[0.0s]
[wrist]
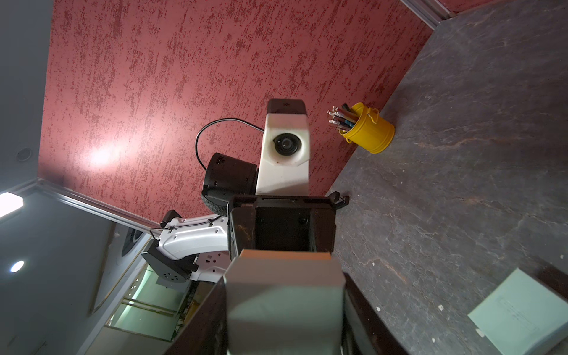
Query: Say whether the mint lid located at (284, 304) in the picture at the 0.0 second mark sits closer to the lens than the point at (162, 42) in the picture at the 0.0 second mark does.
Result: Yes.
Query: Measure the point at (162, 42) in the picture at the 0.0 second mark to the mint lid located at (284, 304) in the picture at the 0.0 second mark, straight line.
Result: 0.704 m.
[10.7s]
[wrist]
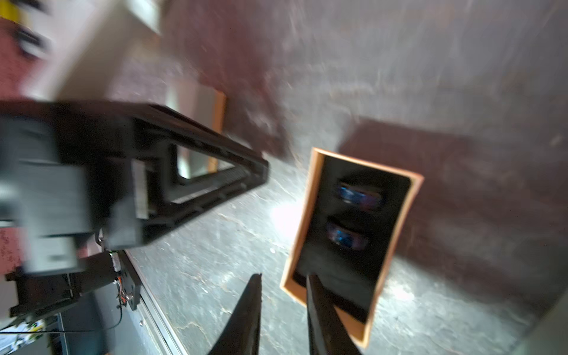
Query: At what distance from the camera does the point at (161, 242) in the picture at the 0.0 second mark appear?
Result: 0.362 m.
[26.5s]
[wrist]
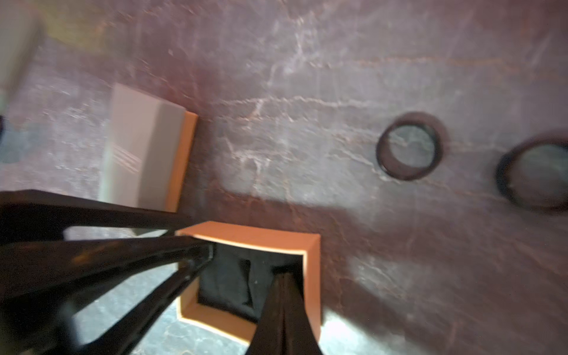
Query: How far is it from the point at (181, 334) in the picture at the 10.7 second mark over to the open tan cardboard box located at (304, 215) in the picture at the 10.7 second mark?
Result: 0.289 m.
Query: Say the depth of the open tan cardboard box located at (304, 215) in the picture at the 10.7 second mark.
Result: 0.131 m.
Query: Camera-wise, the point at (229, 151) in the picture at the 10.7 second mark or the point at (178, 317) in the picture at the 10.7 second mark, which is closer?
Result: The point at (229, 151) in the picture at the 10.7 second mark.
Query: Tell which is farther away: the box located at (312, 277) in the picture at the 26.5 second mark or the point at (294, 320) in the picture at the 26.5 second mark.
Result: The box located at (312, 277) in the picture at the 26.5 second mark.
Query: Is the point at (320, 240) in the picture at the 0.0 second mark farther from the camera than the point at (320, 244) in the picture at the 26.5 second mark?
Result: Yes.
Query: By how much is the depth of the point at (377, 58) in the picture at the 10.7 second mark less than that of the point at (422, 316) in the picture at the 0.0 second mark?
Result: 0.208 m.
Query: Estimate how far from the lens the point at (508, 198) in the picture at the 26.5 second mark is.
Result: 0.073 m.
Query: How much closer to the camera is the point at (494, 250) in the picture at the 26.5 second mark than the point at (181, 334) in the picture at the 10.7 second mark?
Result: 0.208 m.
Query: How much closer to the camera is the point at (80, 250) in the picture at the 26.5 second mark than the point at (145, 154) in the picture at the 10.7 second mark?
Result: 0.020 m.
